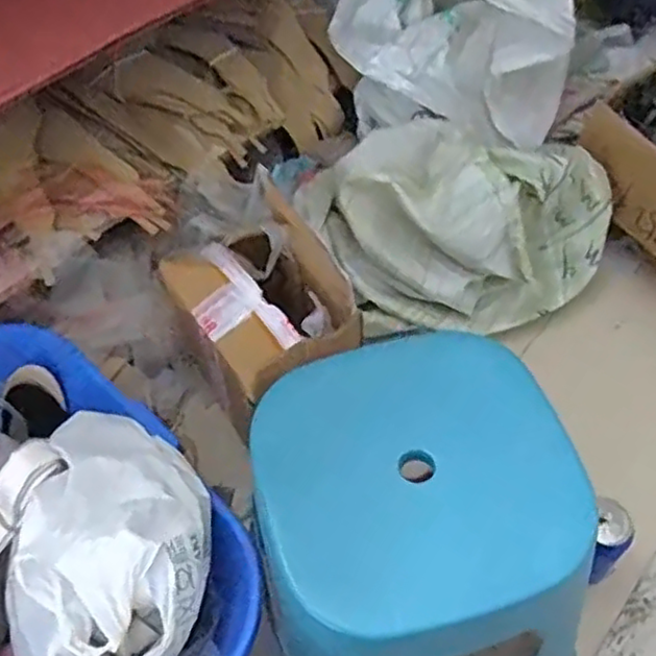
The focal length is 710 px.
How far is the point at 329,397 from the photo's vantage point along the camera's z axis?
23.42 inches

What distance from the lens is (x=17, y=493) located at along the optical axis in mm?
701

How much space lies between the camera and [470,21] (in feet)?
4.118

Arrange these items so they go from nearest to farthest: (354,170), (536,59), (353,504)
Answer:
1. (353,504)
2. (354,170)
3. (536,59)

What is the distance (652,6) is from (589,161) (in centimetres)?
55.3

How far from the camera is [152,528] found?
582mm

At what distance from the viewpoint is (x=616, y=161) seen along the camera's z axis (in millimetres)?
1013

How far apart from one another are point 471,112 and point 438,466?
0.806 metres

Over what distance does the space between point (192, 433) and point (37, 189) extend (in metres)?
0.369

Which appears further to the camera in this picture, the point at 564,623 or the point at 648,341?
the point at 648,341

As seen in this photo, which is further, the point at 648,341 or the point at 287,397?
the point at 648,341

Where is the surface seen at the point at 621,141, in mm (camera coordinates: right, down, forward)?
(418, -264, 1011)

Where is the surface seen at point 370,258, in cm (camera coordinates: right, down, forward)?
(5.8, -9.1, 95.3)

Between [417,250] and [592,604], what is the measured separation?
19.46 inches

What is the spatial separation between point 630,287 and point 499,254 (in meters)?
0.252

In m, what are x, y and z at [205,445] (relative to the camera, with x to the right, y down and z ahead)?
(-0.161, 0.158, 0.935)

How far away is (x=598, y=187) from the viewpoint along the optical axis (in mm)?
1011

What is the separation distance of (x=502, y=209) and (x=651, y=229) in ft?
0.795

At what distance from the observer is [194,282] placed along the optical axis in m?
0.862

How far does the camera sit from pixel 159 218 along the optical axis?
985 millimetres

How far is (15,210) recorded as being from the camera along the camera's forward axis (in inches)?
36.16

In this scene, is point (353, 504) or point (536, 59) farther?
point (536, 59)

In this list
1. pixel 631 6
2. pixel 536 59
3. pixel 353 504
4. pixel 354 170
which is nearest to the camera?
pixel 353 504
